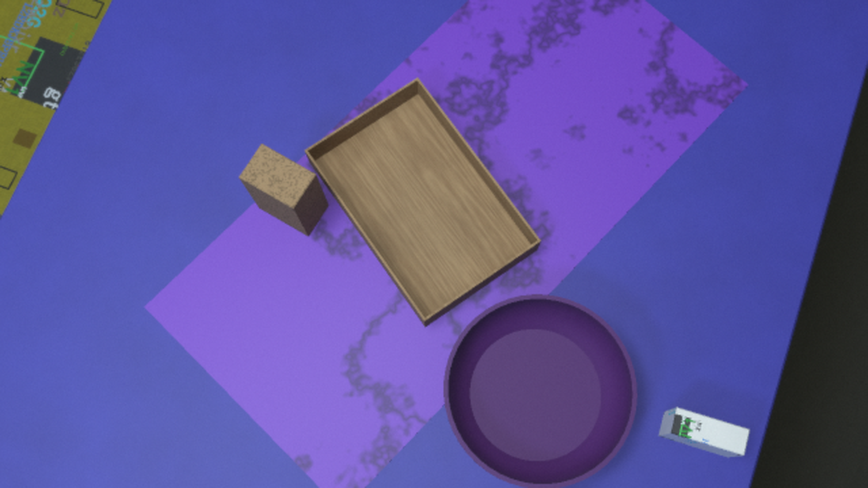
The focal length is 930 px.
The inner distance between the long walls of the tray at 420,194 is 10.9 centimetres.
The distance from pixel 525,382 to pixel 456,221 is 14.5 centimetres.
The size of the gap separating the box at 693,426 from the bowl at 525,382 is 2.9 centimetres.
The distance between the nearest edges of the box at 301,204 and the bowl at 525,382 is 15.3 centimetres.
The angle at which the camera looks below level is 75 deg.
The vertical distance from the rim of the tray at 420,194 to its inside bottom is 2.8 centimetres.
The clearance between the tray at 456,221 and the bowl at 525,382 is 2.3 centimetres.
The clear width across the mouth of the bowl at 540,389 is 13.7 centimetres.
